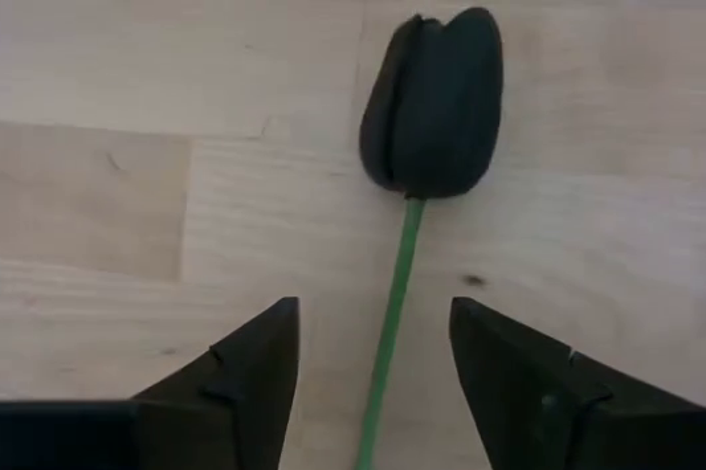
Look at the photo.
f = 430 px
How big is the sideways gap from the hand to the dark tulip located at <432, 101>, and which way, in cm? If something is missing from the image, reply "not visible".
1.4 centimetres to the right
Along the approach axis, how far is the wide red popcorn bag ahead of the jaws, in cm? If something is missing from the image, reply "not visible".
not visible
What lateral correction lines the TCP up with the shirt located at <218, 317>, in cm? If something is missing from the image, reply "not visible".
not visible
